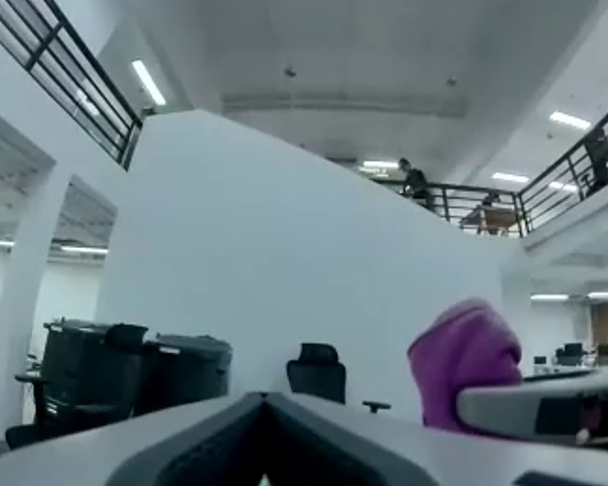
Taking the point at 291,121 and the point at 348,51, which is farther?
the point at 291,121

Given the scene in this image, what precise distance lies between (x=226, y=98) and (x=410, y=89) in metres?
3.925

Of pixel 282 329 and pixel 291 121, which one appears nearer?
pixel 282 329

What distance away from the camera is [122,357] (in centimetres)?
144.8

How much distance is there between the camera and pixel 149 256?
248.4 cm

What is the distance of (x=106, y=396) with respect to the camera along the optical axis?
53.16 inches

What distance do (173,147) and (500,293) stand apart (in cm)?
379.6

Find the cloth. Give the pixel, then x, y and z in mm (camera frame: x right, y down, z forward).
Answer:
[464, 359], at (120, 84, 191)

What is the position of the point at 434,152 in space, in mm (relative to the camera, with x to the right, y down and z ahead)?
(3369, -2300, 6941)

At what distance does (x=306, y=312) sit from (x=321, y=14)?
4691 mm

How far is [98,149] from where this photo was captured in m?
2.322

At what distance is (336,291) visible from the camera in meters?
2.465

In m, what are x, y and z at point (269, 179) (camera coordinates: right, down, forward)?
(-0.340, -0.642, 2.778)

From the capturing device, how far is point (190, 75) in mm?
4278

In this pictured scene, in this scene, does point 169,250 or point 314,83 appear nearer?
point 169,250

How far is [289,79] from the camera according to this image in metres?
5.346

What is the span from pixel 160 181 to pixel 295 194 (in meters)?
1.457

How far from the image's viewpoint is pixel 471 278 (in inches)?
102.91
